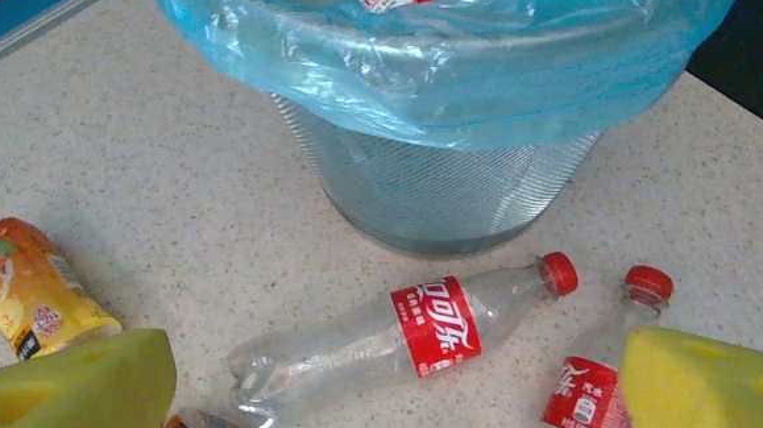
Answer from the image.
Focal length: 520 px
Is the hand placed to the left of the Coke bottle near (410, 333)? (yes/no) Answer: Yes
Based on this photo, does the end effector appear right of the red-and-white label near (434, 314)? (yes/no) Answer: No
